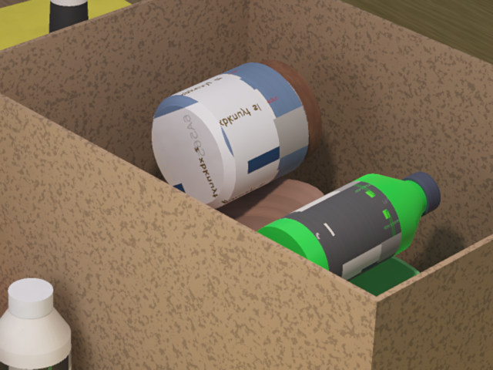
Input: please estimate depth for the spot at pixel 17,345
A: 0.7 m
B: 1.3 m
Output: B
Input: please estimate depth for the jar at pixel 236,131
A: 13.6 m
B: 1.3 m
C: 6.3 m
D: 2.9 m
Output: B
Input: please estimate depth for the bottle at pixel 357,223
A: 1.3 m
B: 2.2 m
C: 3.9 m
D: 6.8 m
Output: A
